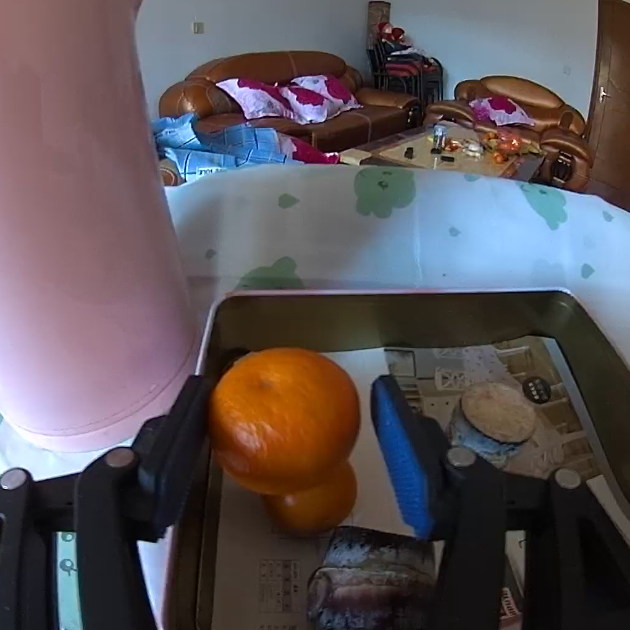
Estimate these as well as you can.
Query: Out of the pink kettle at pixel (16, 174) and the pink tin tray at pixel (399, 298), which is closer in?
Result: The pink kettle, it seems.
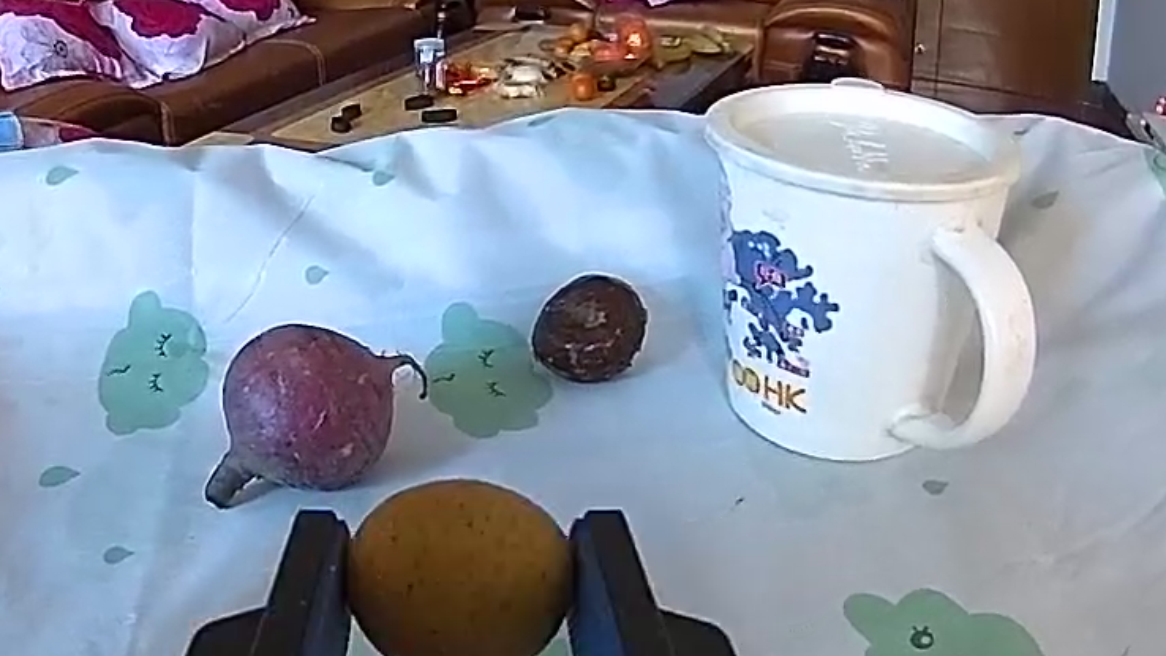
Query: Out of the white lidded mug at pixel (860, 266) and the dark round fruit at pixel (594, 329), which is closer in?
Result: The white lidded mug, it seems.
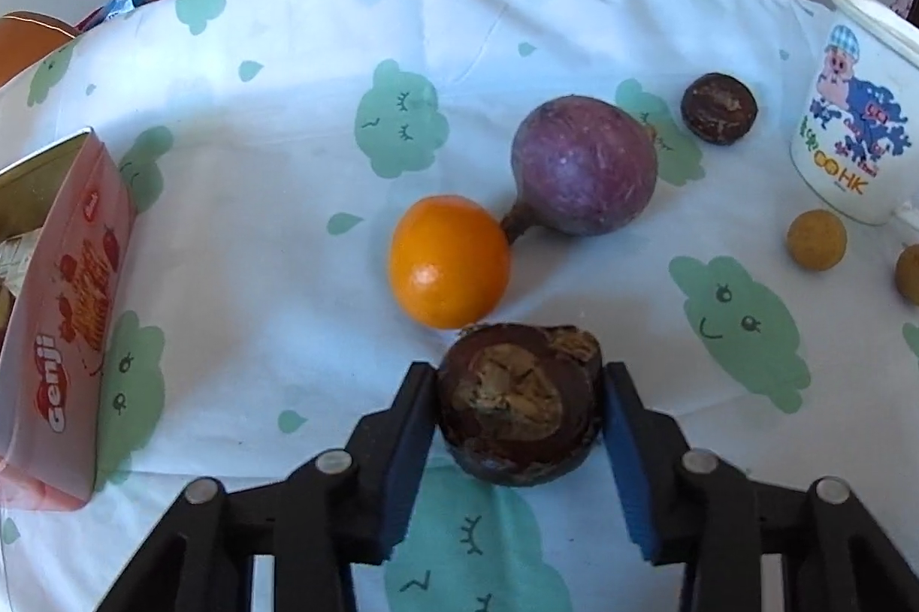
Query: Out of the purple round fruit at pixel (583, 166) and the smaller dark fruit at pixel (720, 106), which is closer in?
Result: The purple round fruit, it seems.
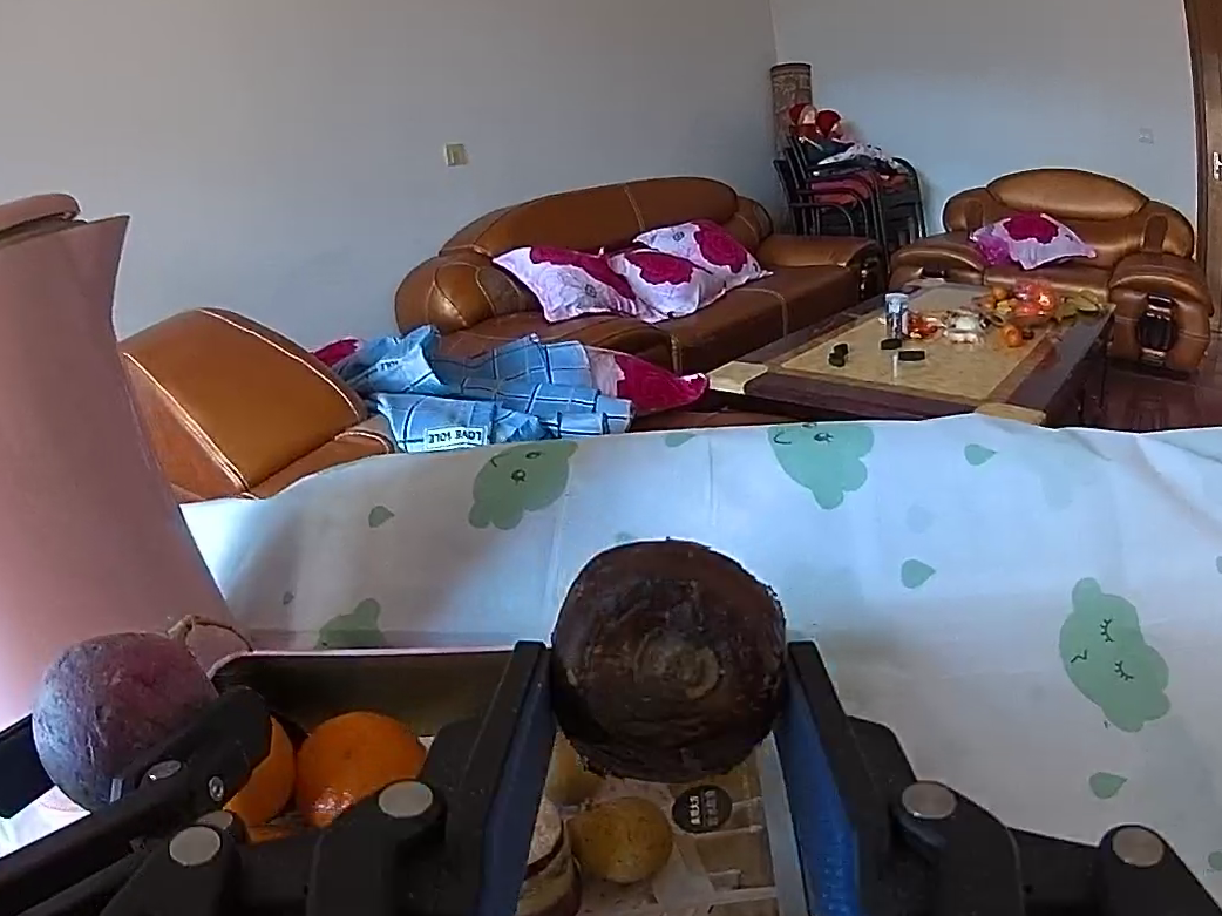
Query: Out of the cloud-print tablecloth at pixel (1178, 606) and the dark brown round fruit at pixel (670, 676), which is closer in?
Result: The dark brown round fruit, it seems.
